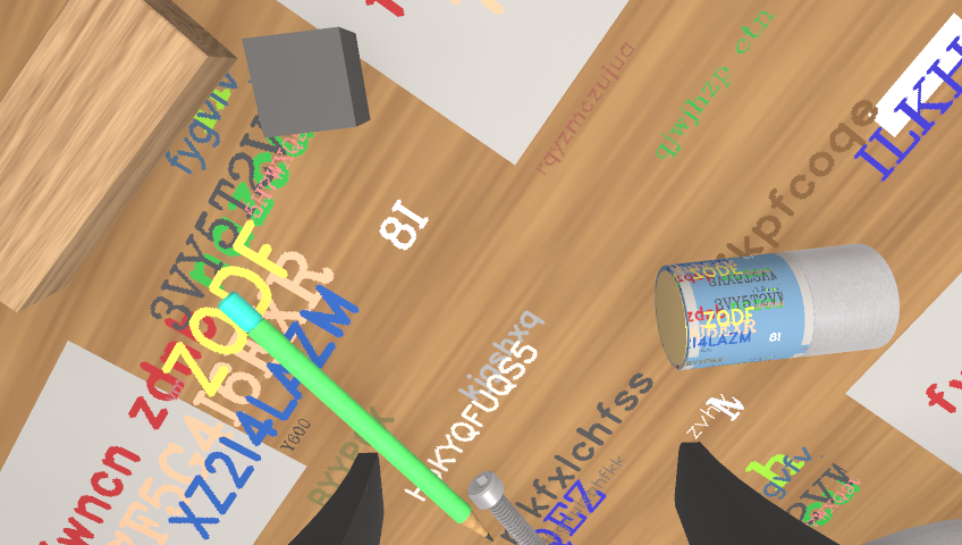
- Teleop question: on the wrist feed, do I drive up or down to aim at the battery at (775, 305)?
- up
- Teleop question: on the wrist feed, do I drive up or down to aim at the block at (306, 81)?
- up
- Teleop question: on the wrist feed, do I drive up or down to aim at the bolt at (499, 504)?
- down
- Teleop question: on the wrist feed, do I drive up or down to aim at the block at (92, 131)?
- up
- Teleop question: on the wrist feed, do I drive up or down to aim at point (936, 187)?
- up
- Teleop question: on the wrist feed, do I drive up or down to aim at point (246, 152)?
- up
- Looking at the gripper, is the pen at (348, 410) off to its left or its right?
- left
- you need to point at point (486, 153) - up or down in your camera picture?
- up
